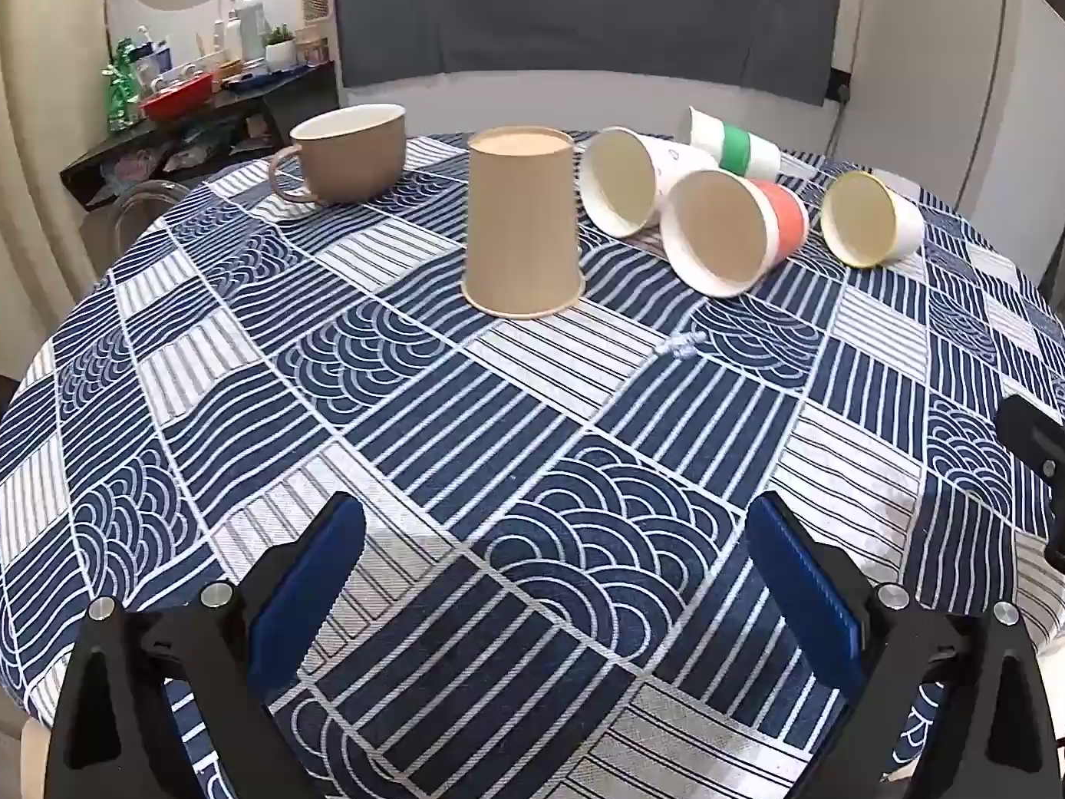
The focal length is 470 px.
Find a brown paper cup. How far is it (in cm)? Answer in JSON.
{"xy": [522, 256], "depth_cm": 23.0}
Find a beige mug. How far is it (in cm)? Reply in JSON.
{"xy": [351, 152], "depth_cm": 31.6}
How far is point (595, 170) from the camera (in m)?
0.319
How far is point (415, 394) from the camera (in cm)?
20.7
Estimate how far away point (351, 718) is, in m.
0.105
